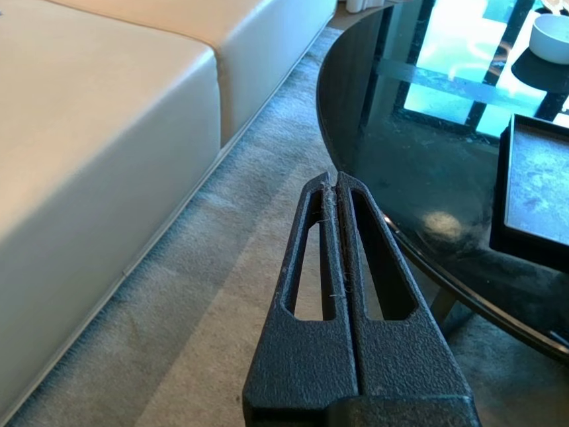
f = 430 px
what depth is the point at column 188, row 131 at It's 82.5 cm away.
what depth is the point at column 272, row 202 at It's 112.2 cm away.
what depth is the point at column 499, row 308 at It's 42.3 cm away.
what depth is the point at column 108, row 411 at It's 76.1 cm away.
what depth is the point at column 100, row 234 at It's 66.6 cm away.
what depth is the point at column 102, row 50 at It's 75.8 cm away.
